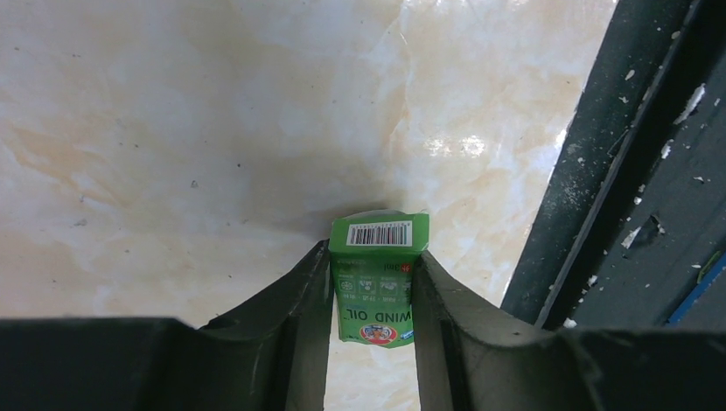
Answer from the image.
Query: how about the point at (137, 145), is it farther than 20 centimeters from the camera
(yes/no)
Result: no
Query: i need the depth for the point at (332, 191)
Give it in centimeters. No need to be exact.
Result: about 14 centimeters
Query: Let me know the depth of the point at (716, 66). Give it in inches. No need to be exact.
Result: about 5 inches
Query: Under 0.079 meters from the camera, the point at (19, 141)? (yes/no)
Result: no
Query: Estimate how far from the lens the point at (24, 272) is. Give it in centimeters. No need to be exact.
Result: about 15 centimeters
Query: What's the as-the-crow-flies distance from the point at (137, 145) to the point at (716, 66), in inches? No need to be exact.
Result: about 8 inches
